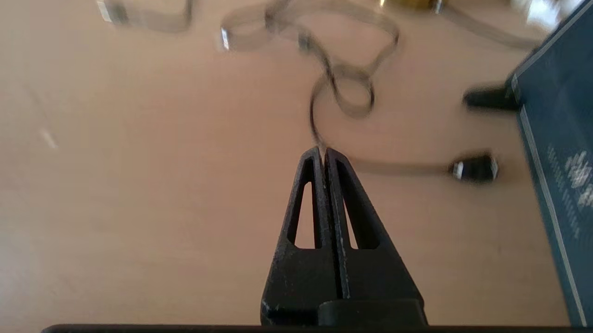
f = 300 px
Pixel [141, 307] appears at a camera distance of 23.1 centimetres.
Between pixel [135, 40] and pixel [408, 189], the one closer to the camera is pixel [408, 189].
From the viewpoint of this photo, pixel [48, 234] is 25.1 centimetres away.
